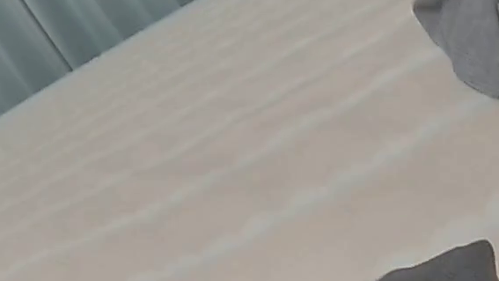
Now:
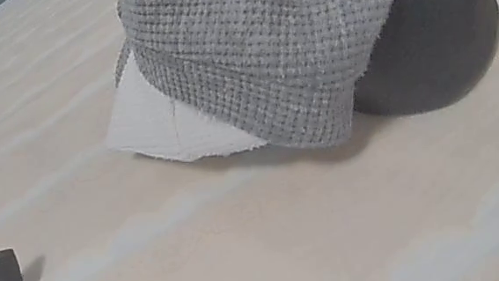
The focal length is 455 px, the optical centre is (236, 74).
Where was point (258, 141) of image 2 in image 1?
out of view
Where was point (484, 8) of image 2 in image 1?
out of view
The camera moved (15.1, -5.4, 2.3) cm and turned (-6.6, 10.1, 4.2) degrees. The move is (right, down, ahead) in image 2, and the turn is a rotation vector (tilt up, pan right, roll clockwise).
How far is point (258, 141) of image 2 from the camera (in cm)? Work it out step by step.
Match in image 1: out of view, so can't triangulate
Depth by eye ≈ 14.0 cm
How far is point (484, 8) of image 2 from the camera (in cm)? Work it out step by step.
Match in image 1: out of view, so can't triangulate
Depth by eye ≈ 14.2 cm
